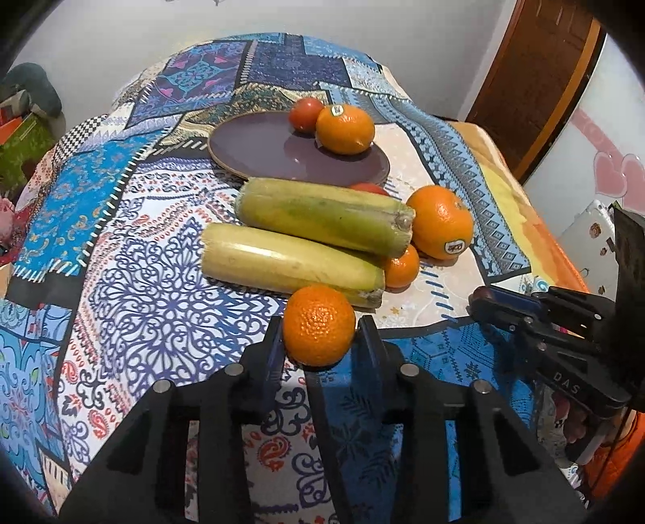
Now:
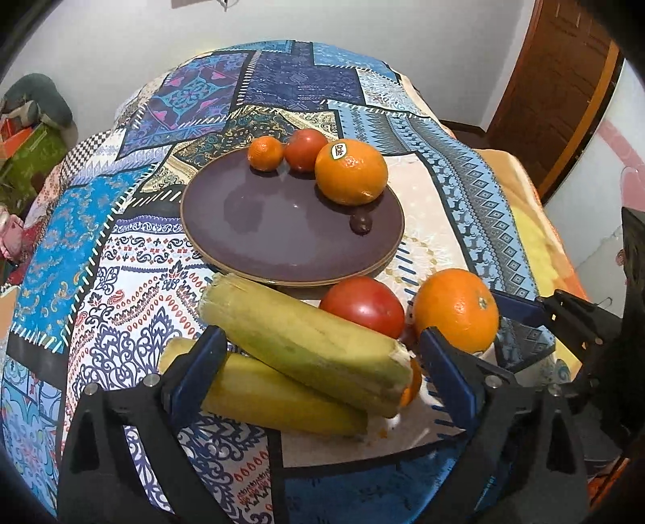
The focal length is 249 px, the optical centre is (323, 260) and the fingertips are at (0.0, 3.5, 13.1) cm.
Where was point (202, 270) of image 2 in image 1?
[229, 190]
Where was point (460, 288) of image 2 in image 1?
[439, 193]
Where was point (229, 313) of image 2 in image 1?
[267, 193]
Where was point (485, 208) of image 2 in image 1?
[456, 161]
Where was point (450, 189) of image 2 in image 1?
[426, 147]
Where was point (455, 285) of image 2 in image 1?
[435, 194]
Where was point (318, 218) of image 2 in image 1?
[320, 161]
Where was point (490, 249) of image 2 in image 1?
[461, 189]
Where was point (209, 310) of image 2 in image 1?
[248, 198]
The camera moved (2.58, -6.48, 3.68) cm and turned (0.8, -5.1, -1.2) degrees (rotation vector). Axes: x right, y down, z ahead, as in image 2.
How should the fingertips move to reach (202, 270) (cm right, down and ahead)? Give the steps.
Same point in image 1: (229, 190)
Lens distortion: too large to triangulate
Depth ≈ 16.5 cm
Right of the camera ≈ -8.7 cm
Down from the camera ≈ 0.8 cm
Offset = (right, down, depth) - fingertips = (-8.7, 0.8, 16.5) - (0.0, 3.5, 13.1) = (-8.7, -2.7, 3.4) cm
Is that point where the fingertips would close? no
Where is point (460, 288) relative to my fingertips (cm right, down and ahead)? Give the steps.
Same point in image 1: (439, 193)
Lens distortion: too large to triangulate
Depth ≈ 13.1 cm
Right of the camera ≈ 8.2 cm
Down from the camera ≈ 1.7 cm
Offset = (right, down, depth) - fingertips = (8.2, 1.7, 13.1) - (0.0, 3.5, 13.1) = (8.2, -1.8, 0.0) cm
Is that point where the fingertips would close? no
